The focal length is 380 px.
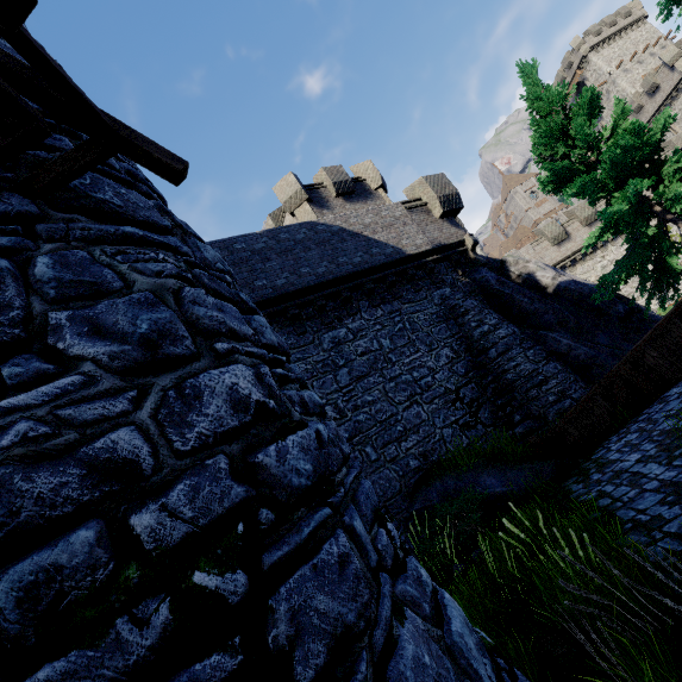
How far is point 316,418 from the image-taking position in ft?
11.4

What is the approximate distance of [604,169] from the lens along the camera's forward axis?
11836mm

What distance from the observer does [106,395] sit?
1.89 m

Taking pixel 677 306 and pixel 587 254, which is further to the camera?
pixel 587 254

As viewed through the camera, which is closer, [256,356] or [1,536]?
[1,536]

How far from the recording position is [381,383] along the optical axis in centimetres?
1182

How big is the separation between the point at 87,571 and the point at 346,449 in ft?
7.96

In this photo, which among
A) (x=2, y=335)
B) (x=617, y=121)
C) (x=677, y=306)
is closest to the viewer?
(x=2, y=335)

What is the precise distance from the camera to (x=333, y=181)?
20760mm

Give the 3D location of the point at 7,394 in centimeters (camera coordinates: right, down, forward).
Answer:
(-159, 26, 183)

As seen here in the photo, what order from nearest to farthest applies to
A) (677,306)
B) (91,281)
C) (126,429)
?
(126,429)
(91,281)
(677,306)

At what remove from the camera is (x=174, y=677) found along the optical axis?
149cm

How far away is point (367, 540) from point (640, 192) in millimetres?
13062

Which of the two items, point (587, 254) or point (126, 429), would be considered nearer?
point (126, 429)

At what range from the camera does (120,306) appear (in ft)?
7.43

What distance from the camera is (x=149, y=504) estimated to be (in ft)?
5.75

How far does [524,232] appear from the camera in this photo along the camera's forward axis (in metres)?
77.7

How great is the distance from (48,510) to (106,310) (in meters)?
1.16

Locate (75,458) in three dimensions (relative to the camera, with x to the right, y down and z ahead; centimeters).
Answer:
(-116, 51, 166)

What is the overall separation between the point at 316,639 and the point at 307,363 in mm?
9681

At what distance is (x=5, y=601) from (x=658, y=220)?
16439mm

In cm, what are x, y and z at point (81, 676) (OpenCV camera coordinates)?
(-94, 122, 137)

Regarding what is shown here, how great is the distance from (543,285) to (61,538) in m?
17.3
